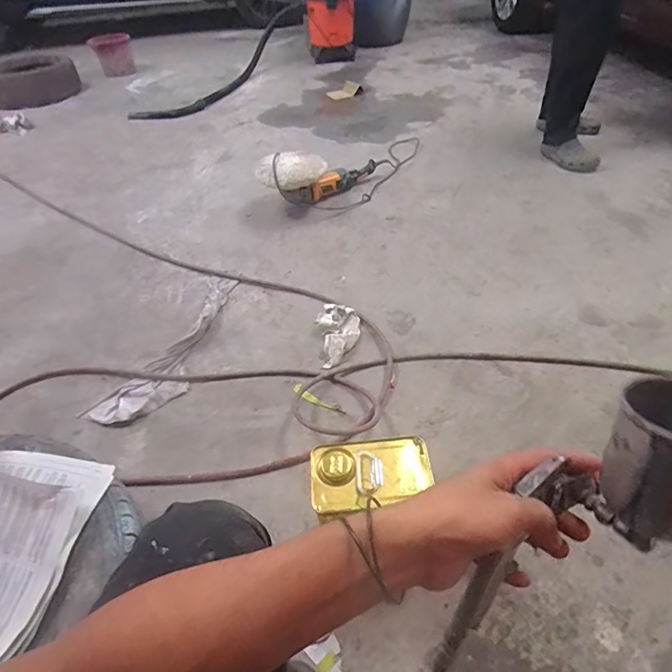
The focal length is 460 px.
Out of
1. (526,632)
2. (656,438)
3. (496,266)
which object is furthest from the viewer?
(496,266)

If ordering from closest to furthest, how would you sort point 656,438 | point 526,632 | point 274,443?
1. point 656,438
2. point 526,632
3. point 274,443

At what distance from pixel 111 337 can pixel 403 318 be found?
0.795 m

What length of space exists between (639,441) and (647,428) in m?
0.015

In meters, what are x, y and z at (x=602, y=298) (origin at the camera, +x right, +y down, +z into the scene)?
(0.734, -0.104, 1.260)

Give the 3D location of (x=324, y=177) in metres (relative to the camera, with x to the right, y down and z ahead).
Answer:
(-0.043, -0.602, 1.732)

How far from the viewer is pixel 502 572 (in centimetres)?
37.2

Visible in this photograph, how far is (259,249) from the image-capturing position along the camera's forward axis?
1.554 metres

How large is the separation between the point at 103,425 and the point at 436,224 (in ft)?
3.946

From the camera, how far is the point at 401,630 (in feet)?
2.357

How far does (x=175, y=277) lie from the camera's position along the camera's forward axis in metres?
1.445

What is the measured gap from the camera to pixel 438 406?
40.32 inches

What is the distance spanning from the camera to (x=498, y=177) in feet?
5.980

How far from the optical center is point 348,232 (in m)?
1.581

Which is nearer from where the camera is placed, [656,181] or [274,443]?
[274,443]

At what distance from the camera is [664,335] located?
1.138 m

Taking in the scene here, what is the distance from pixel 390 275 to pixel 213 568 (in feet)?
3.754

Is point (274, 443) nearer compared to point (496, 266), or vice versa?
point (274, 443)

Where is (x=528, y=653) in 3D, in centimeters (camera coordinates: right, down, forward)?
(28.6, 47.4, 68.1)

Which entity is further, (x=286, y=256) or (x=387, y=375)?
(x=286, y=256)

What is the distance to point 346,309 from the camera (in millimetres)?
1214

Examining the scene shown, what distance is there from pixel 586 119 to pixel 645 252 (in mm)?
1105

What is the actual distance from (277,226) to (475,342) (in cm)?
83.3
